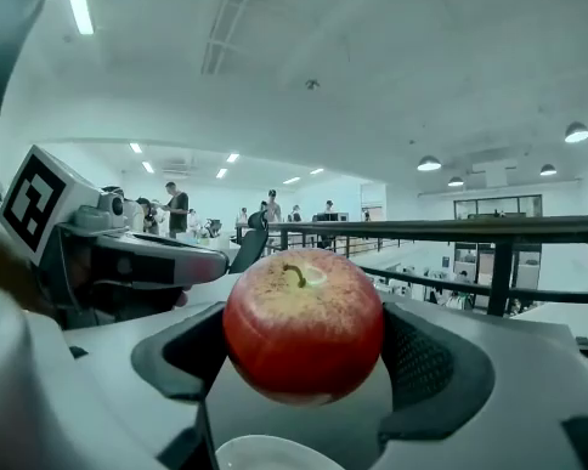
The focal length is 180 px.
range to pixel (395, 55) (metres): 1.76
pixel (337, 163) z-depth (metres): 3.76
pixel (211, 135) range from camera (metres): 2.57
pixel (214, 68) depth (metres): 2.06
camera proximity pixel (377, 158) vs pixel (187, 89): pixel (187, 89)
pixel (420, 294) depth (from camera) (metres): 6.21
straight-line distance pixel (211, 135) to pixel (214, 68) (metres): 1.08
